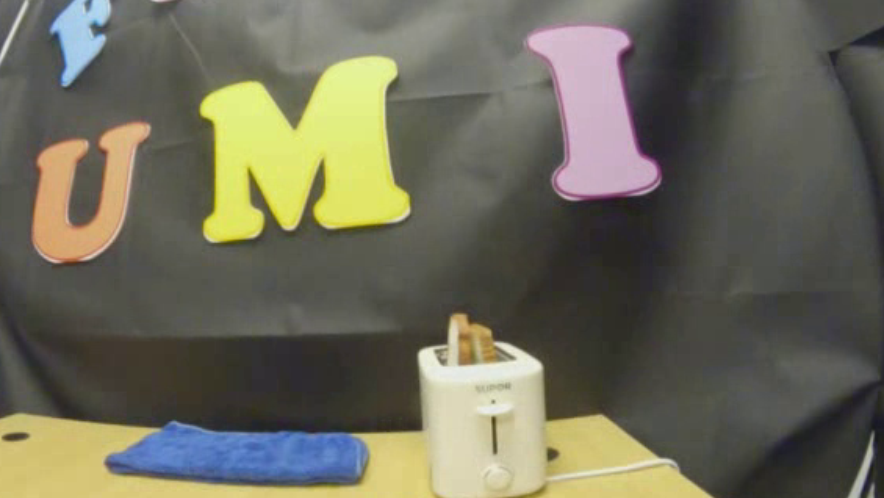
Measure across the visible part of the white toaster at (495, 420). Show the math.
True size ≈ 12.9 cm
Edges: (422, 426), (545, 417)
Size in pixels = √((545 - 422)² + (426 - 417)²) = 123 px
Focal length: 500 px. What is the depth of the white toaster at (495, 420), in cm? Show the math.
Distance from the camera = focal length × true size / size in pixels = 500 × 12.9 / 123 = 52.4 cm
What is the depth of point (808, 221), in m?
0.552
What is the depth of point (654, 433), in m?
0.671
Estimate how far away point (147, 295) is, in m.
0.794
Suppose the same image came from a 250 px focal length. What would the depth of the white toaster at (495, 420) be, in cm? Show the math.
Distance from the camera = focal length × true size / size in pixels = 250 × 12.9 / 123 = 26.2 cm
